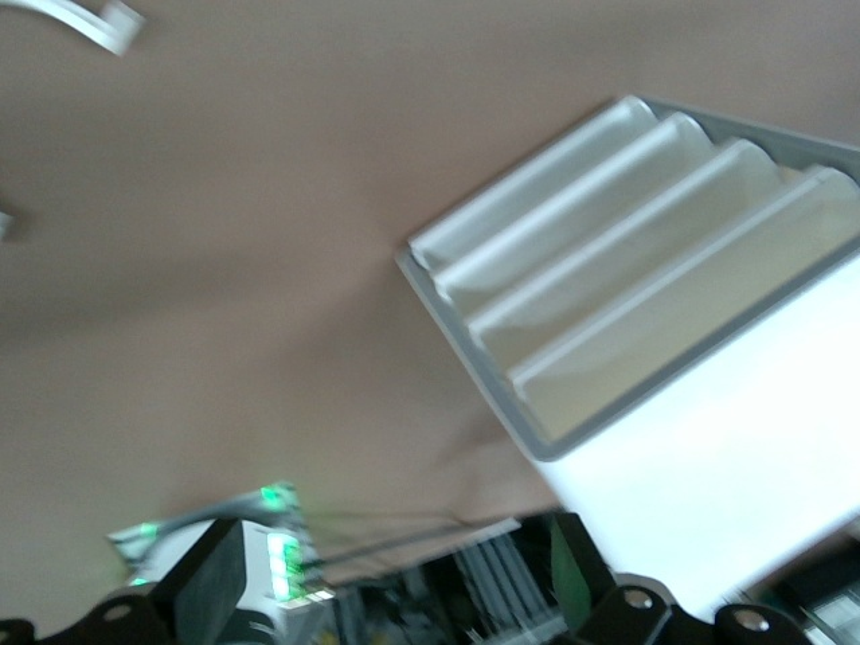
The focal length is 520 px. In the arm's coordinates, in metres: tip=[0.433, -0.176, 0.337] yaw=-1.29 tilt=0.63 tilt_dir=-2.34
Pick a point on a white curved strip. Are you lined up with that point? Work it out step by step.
White curved strip: pixel (112, 30)
Spot straight below the gripper: (276, 179)
Offset right in the image ≈ -0.083 m
Offset up in the image ≈ 0.113 m
Image right, in the arm's axes = (cos(yaw), sin(yaw)) = (cos(-1.29), sin(-1.29)) = (0.277, -0.961)
Image up, in the arm's axes = (-sin(yaw), cos(yaw)) = (0.961, 0.277)
Move = offset right × image right + offset up × image up = -0.083 × (0.277, -0.961) + 0.113 × (0.961, 0.277) = (0.086, 0.111) m
New position = tip + move = (0.433, -0.176) + (0.086, 0.111) = (0.519, -0.065) m
Length of the move = √(0.086² + 0.111²) = 0.140 m
Lined up (within 0.02 m)? 0.140 ≥ 0.02, so no
